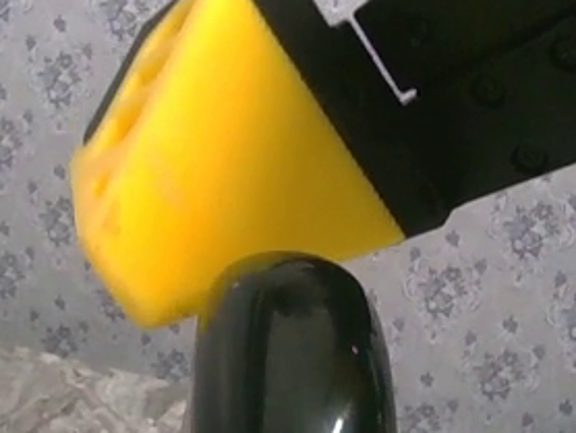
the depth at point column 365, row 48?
Its depth is about 15.6 centimeters.

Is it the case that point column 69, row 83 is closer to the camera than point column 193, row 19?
No.

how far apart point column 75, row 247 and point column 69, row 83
Somewhere around 15.0 centimeters.

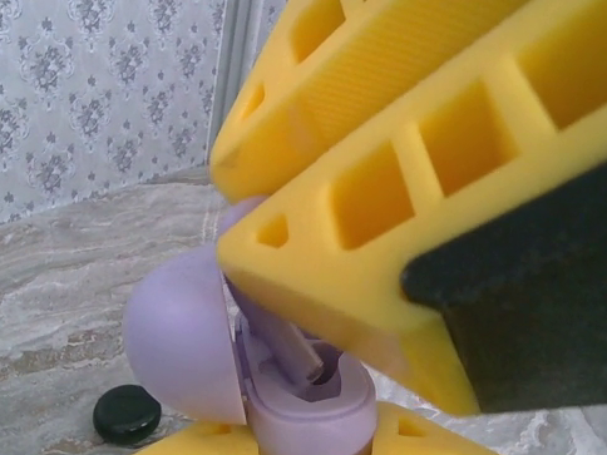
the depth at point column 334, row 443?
Its depth is about 7.1 centimeters.

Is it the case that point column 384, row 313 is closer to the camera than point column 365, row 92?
Yes.

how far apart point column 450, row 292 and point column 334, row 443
Somewhere around 4.2 centimeters.

